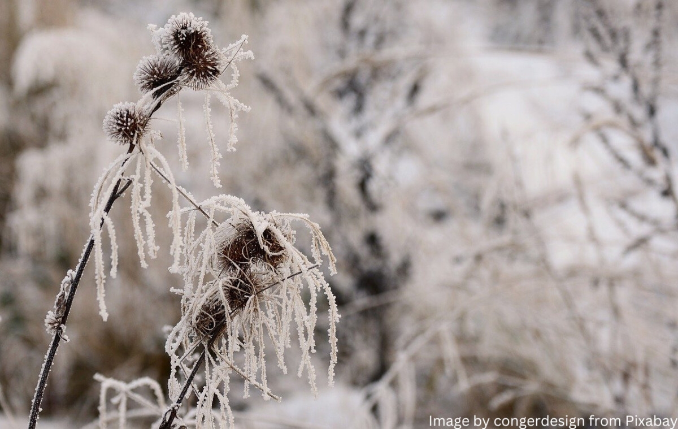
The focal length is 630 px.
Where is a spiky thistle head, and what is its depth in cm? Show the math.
Position in the image: (248, 246)
Edges: (220, 243), (285, 249)
Apparent size = sqrt((285 - 220)^2 + (249 - 243)^2) = 65 px
Actual size: about 2.9 cm
Depth = focal length * actual size / apparent size = 630 * 2.9 / 65 = 28.1 cm
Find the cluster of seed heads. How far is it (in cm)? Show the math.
Position in the image: (167, 74)
Edges: (112, 141), (208, 27)
Apparent size = sqrt((208 - 112)^2 + (141 - 27)^2) = 149 px
Actual size: about 5.9 cm
Depth = focal length * actual size / apparent size = 630 * 5.9 / 149 = 24.9 cm
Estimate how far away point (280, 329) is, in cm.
27.9
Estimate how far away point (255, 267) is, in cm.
28.2
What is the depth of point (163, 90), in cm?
25.7
